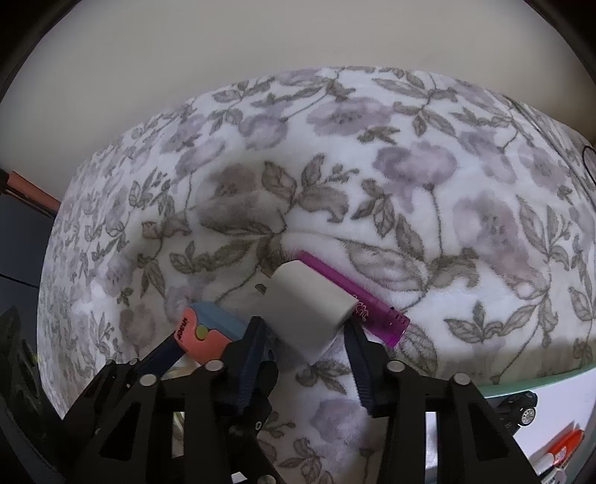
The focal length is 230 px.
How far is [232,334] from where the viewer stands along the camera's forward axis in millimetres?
132

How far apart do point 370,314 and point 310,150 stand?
0.134m

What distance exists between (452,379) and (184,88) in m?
0.438

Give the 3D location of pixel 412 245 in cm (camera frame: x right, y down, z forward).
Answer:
(7.0, -1.0, 13.5)

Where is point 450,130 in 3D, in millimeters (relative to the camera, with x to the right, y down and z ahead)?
(132, -117, 147)

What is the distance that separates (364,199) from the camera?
14.9cm

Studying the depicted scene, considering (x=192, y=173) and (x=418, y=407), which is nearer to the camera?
(x=418, y=407)

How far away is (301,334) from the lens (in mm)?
113

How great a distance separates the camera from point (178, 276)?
173 mm

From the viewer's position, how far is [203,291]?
16.3 centimetres

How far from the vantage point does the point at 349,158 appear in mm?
162

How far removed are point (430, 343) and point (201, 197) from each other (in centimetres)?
21.4

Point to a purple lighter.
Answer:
(360, 295)

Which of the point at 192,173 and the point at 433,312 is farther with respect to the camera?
the point at 192,173

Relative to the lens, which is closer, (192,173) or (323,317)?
(323,317)

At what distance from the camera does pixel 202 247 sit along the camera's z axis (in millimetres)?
171

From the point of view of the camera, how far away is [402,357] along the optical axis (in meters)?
0.120

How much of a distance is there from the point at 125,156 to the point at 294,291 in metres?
0.392

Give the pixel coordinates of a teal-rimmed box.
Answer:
(562,406)

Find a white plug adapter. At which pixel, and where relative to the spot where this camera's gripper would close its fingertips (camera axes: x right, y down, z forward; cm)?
(309, 309), offset (0.3, -1.4, -2.0)
